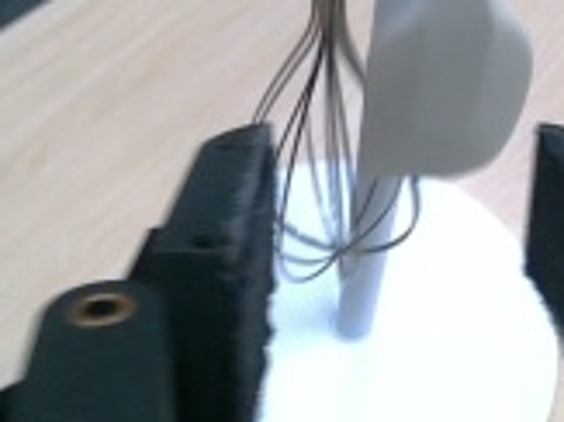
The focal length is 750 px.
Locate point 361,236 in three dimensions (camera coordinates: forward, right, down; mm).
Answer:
(311, 33, 10)

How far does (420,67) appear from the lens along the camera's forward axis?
224mm

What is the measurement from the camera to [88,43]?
0.532m

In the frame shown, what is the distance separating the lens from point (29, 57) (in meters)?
0.526

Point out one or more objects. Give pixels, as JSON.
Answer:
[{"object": "whisk", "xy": [333, 122]}]

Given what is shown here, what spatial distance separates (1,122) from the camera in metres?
0.495

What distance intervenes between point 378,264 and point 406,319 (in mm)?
79

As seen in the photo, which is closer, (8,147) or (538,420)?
(538,420)

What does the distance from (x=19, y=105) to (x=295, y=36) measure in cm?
19.1

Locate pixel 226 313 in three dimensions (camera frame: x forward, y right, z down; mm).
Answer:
(78, -5, 10)

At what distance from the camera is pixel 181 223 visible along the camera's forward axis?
0.082m

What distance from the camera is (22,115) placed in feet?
1.630

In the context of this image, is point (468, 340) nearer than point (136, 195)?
Yes

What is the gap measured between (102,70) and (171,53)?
48 millimetres

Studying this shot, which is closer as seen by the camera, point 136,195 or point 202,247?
point 202,247

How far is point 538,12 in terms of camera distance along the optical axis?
0.537 metres

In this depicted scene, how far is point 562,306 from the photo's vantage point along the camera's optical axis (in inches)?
3.68
